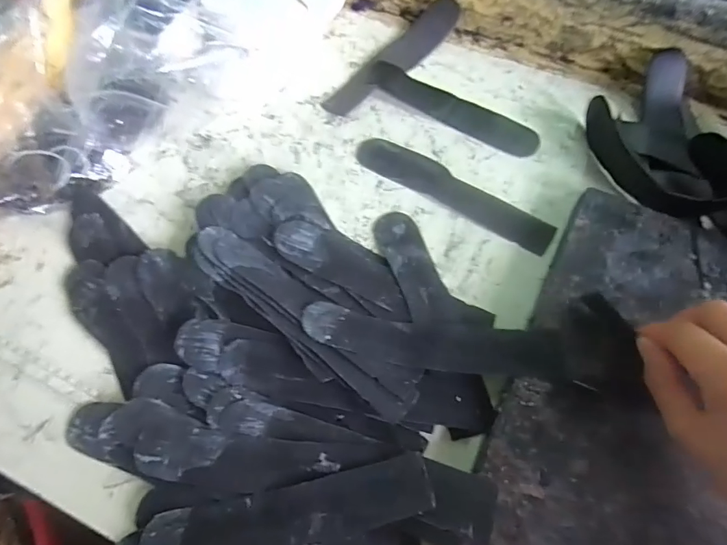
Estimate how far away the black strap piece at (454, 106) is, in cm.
43.4
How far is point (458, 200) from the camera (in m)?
0.397
